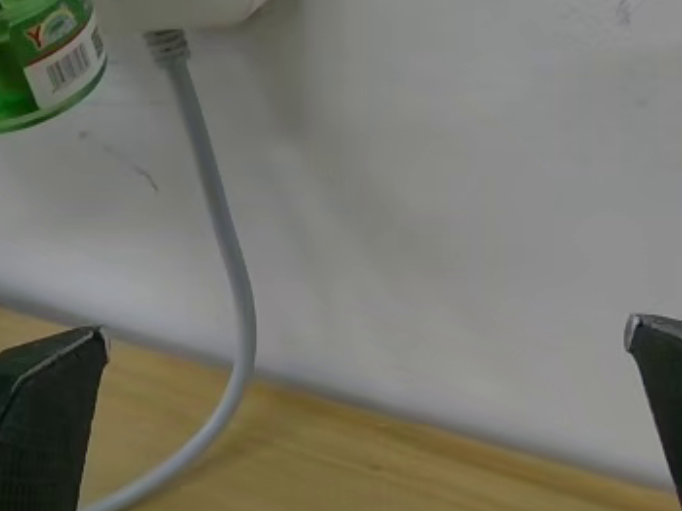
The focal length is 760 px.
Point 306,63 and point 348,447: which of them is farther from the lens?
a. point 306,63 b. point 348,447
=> b
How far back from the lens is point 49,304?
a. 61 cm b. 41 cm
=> b
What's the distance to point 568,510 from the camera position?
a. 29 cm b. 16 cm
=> a
